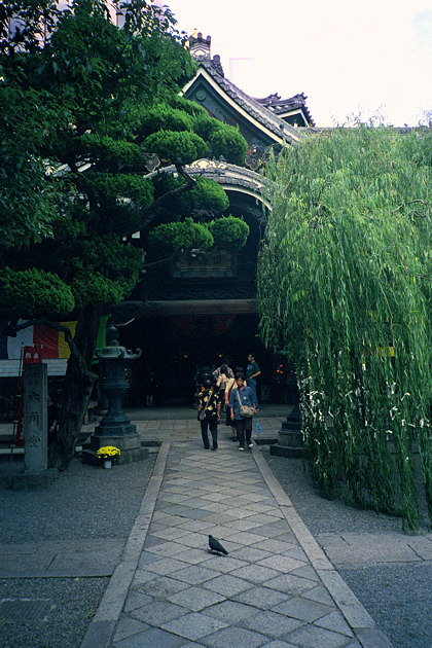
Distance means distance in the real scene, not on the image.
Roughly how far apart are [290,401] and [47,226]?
12602mm

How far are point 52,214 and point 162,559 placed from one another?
485 centimetres

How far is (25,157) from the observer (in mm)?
4988

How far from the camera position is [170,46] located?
6398 millimetres

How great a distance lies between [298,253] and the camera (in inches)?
279

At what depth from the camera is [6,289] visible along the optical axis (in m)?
7.12

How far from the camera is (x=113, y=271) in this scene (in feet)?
30.0

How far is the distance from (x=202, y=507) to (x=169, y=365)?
12053mm

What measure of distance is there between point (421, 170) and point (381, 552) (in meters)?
6.86

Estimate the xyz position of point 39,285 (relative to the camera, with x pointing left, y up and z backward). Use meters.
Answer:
(2.70, 0.59, -7.32)

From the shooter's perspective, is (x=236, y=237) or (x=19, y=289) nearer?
(x=19, y=289)

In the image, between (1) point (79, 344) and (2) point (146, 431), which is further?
(2) point (146, 431)

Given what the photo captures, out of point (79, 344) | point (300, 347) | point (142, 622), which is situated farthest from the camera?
point (79, 344)

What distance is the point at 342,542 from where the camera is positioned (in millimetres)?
5199

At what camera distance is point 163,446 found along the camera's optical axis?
10570 mm

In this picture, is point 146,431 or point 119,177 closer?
point 119,177

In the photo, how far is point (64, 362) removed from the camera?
47.4 ft

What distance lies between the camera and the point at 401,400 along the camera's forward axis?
591 centimetres

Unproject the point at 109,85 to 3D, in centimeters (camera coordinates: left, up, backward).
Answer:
(133, 296, -596)

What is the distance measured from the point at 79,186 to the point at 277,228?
3.97 m

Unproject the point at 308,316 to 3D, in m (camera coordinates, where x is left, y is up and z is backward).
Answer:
(-1.28, 0.11, -6.68)

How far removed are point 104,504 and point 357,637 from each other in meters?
4.29

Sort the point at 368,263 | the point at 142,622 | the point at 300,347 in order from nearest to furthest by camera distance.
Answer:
1. the point at 142,622
2. the point at 368,263
3. the point at 300,347
